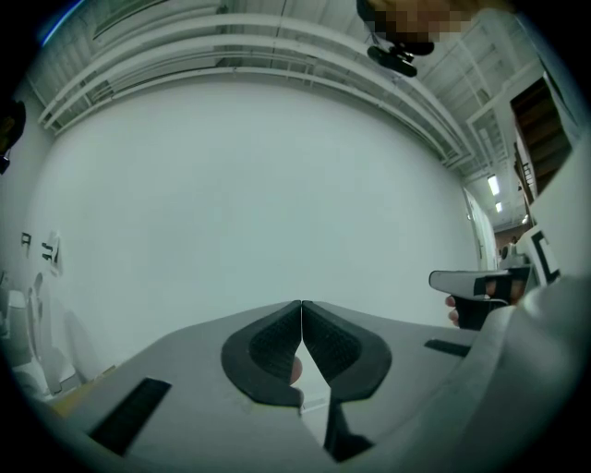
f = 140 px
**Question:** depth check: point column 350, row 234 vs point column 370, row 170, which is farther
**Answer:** Point column 370, row 170

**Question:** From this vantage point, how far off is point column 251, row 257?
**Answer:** 47.2 centimetres

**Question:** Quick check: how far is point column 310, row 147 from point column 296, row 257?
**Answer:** 56.7 centimetres

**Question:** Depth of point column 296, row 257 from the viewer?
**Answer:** 51.2 centimetres

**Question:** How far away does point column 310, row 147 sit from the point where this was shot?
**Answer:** 65.6 centimetres

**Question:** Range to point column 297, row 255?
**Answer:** 51.4 centimetres

